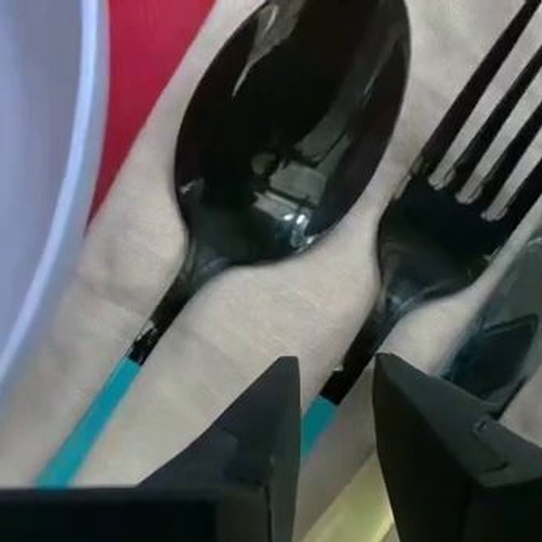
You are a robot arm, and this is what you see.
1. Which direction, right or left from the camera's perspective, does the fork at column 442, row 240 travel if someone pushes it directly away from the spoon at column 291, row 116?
right
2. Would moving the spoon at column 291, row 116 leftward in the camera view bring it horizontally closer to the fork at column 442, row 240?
no
